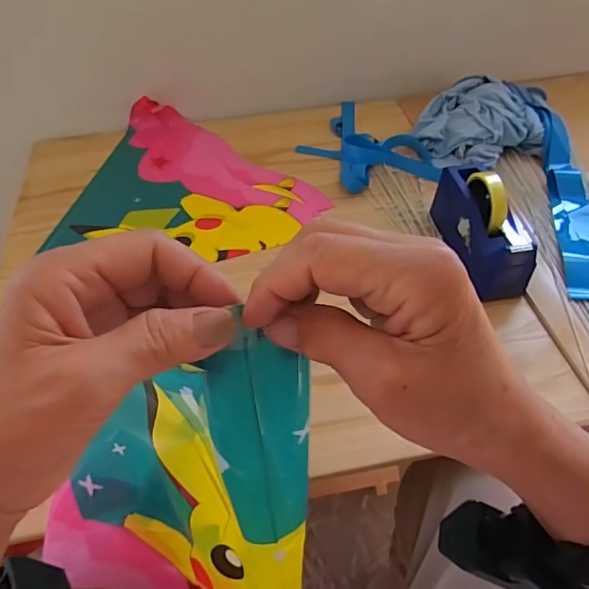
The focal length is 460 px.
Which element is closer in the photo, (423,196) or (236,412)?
(236,412)

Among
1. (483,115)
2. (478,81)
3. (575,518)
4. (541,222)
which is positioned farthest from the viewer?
(478,81)

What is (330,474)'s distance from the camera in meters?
0.986

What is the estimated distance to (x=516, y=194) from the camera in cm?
80.5

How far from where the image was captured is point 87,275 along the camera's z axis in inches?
7.00

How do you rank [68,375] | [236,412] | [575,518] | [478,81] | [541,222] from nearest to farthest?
[68,375] < [575,518] < [236,412] < [541,222] < [478,81]

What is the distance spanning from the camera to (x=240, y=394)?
0.755ft

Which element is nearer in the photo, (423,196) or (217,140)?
(423,196)

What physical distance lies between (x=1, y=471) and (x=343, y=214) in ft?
2.278

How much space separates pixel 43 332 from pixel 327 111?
951 mm

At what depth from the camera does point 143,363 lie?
17.4cm

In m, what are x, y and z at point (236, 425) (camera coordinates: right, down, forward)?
(-0.030, 0.068, 0.242)

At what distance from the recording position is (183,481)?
0.378 metres

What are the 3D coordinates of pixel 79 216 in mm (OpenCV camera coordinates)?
(-370, -135, 799)

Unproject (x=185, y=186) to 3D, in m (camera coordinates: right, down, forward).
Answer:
(-0.201, -0.200, 0.858)

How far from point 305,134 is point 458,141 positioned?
299 mm

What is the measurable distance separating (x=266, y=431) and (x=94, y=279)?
0.394 ft

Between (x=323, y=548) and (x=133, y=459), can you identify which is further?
(x=323, y=548)

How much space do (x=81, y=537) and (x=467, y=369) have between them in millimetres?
447

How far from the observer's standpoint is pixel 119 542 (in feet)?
1.520

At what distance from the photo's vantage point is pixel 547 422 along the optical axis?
184 millimetres

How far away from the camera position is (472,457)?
0.178 meters

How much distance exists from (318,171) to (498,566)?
0.740 metres
